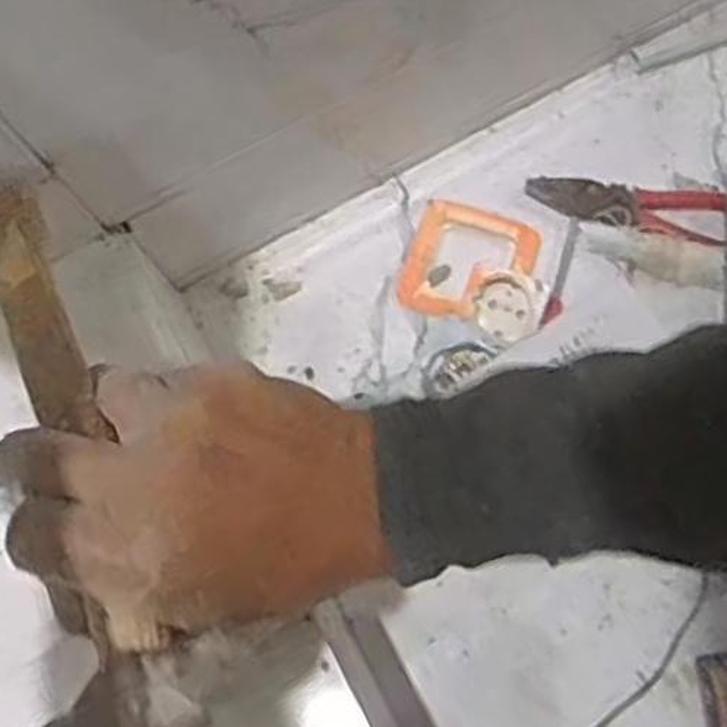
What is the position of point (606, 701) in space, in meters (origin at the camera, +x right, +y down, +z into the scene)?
(0.136, 0.181, 0.518)

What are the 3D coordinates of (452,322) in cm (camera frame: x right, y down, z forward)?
(5.5, -2.6, 55.0)

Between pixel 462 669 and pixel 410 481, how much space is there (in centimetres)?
23.2

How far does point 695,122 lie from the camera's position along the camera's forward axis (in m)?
0.60

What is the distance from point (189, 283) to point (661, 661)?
361mm

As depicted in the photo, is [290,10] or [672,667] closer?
[290,10]

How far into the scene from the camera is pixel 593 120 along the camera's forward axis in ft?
1.99

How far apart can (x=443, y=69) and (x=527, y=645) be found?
35.8 cm

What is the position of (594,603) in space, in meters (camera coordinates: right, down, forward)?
(0.134, 0.133, 0.529)

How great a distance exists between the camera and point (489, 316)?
56.5 cm

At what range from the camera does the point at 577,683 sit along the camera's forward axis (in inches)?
20.60

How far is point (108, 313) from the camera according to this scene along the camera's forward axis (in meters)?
0.49

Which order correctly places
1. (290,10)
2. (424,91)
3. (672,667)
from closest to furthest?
(290,10)
(672,667)
(424,91)

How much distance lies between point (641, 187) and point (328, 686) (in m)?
0.36

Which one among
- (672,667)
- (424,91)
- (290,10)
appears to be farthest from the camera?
(424,91)

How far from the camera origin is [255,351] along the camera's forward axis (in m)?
0.59

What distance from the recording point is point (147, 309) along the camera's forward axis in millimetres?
492

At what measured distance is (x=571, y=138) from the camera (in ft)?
1.98

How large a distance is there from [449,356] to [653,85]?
0.25 m

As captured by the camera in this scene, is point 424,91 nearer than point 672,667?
No

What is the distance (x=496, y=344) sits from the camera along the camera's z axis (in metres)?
0.55

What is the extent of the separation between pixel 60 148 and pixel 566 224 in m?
0.31
